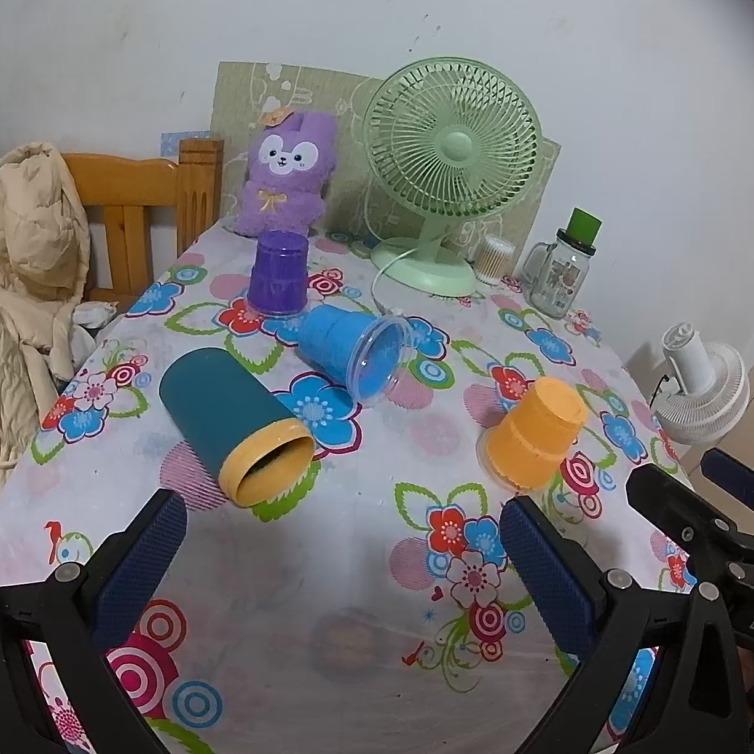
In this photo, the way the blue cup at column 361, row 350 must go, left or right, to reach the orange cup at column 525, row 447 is right.
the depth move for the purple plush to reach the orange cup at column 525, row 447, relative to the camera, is closer
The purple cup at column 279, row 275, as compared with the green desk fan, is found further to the left in the image.
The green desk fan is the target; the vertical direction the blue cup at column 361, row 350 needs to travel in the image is up.
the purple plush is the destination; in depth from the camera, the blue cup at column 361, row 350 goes farther
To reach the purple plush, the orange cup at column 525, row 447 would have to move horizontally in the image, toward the left.
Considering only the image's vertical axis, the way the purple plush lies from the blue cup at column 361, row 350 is up.
